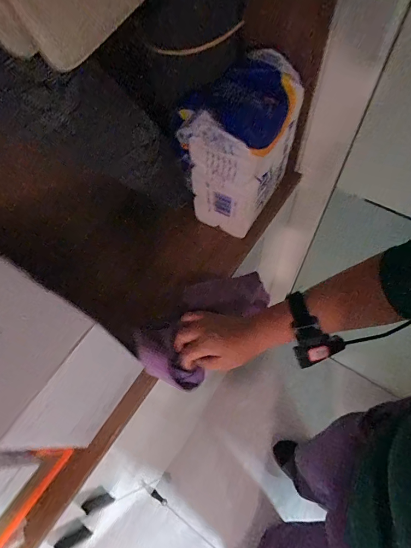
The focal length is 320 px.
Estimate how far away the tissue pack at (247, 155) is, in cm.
53.3
